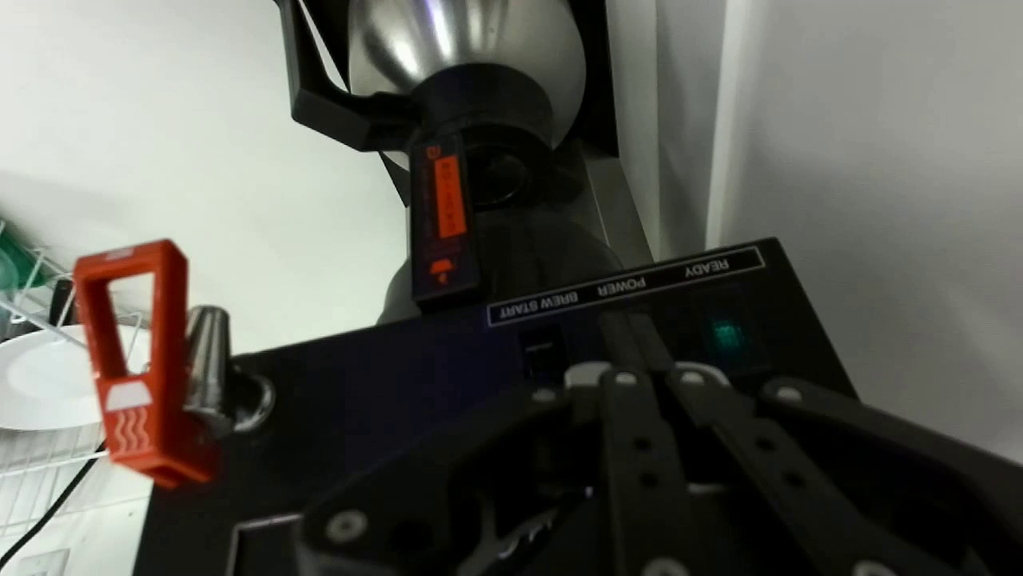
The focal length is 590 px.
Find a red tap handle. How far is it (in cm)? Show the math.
Position in the image: (157, 442)
Edges: (126, 248), (164, 486)
Apparent size = √((164 - 126)² + (486 - 248)²) = 241 px
Actual size ≈ 6.5 cm
Depth = focal length · actual size / apparent size = 590 · 6.5 / 241 = 15.9 cm
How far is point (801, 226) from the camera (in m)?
0.35
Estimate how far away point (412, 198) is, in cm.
23.0
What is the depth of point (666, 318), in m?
0.18
